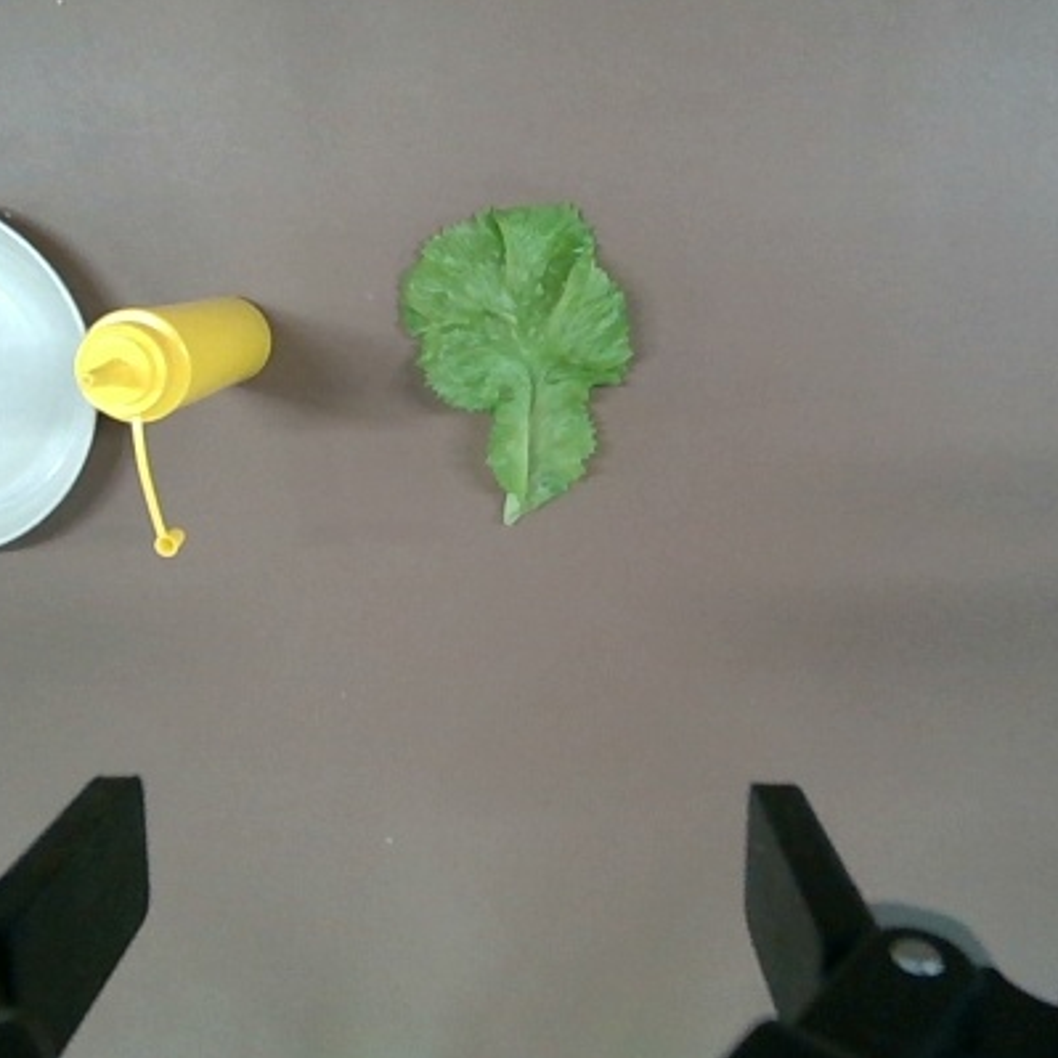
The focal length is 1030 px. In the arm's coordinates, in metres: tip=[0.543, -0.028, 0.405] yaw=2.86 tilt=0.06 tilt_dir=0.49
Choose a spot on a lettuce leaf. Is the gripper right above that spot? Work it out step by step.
Lettuce leaf: at (518, 343)
Going straight down, the gripper lands at: (527, 431)
Error right in the picture ≈ -0.004 m
Error up in the picture ≈ 0.047 m
Picture right, in the arm's axes = (cos(yaw), sin(yaw)) = (cos(2.86), sin(2.86)) = (-0.961, 0.278)
Picture up, in the arm's axes = (-sin(yaw), cos(yaw)) = (-0.278, -0.961)
Move = error right · picture right + error up · picture up = -0.004 · (-0.961, 0.278) + 0.047 · (-0.278, -0.961) = (-0.009, -0.046) m
Goal = tip + move = (0.543, -0.028) + (-0.009, -0.046) = (0.534, -0.074) m
Distance to move = √((-0.009)² + (-0.046)²) = 0.047 m
Lined up (within 0.02 m)? 0.047 ≥ 0.02, so no
